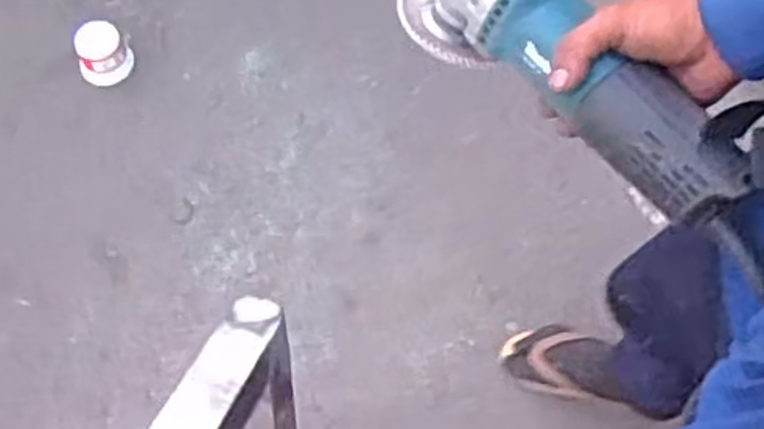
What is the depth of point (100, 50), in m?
1.591
